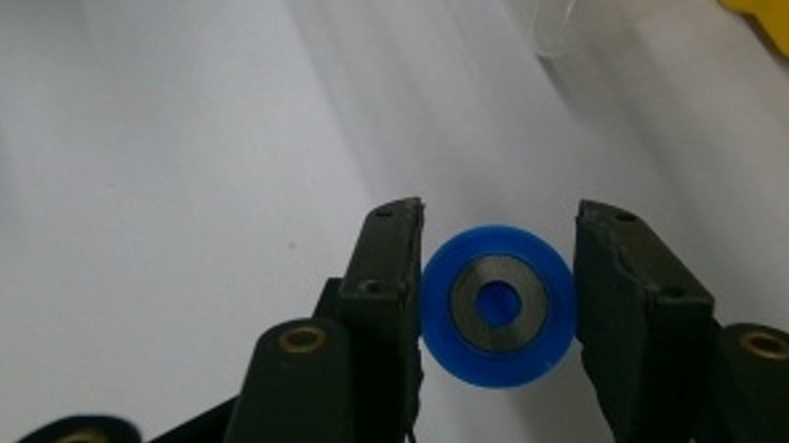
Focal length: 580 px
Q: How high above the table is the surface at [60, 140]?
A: It's 0.000 m up.
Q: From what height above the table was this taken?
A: It's 0.154 m up.
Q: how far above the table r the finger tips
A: I'd estimate 0.046 m.
